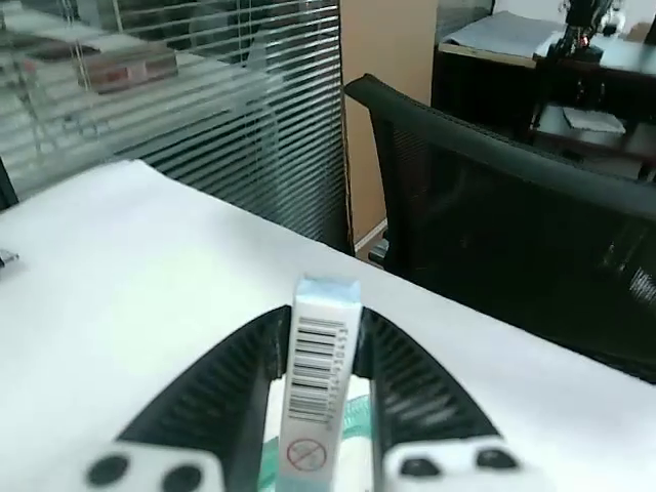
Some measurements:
how far is it the point at (567, 64) to the point at (96, 19)
Answer in inches. Format: JSON -> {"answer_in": 32.5}
which of the point at (463, 437) and the point at (567, 64) does the camera see from farther away
Format: JSON -> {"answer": "point at (567, 64)"}
Does the point at (127, 189) or the point at (578, 279) sit farther from the camera? Format: JSON -> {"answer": "point at (127, 189)"}
